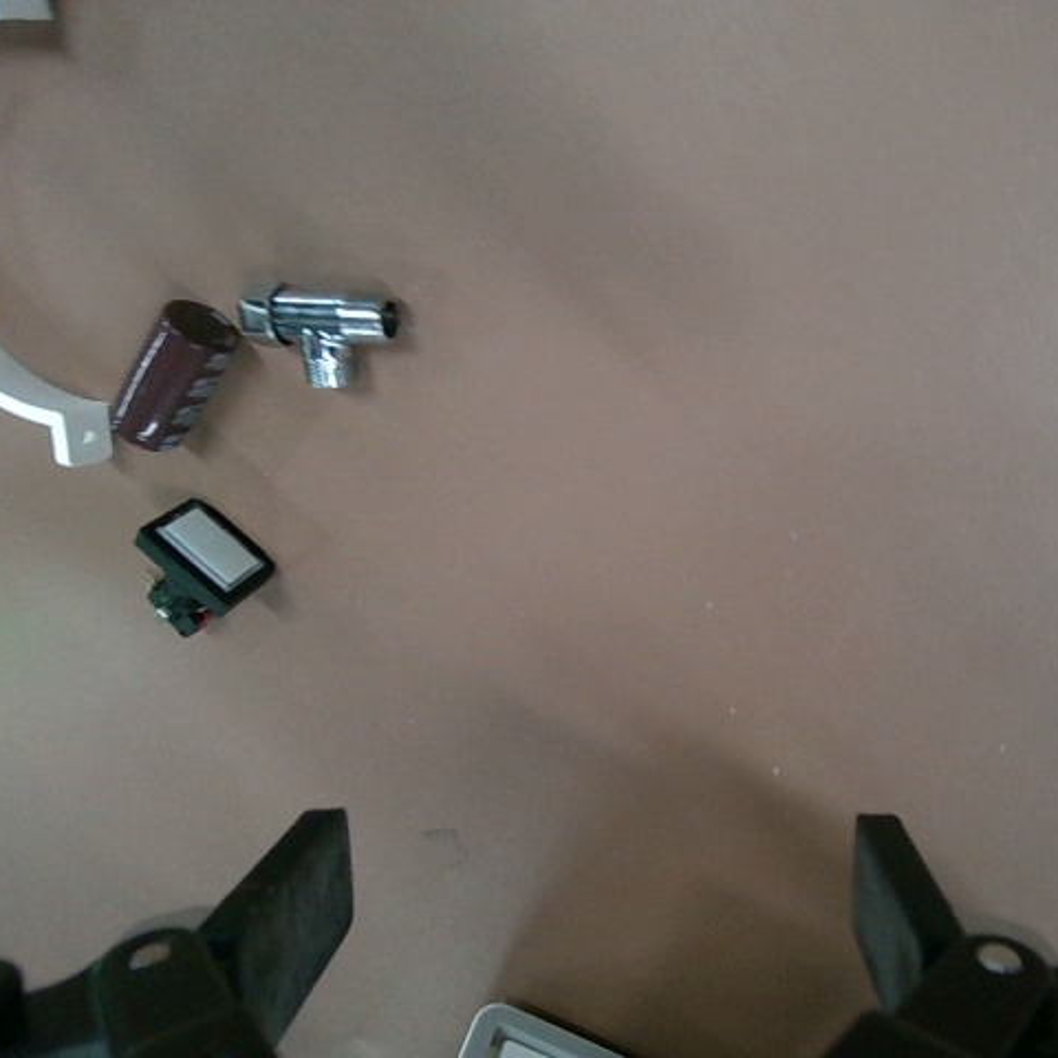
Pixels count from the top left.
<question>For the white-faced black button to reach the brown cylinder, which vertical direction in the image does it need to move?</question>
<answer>Up.</answer>
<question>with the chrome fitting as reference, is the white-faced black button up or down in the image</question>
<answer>Down.</answer>
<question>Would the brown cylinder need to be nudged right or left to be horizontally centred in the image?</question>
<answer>Right.</answer>
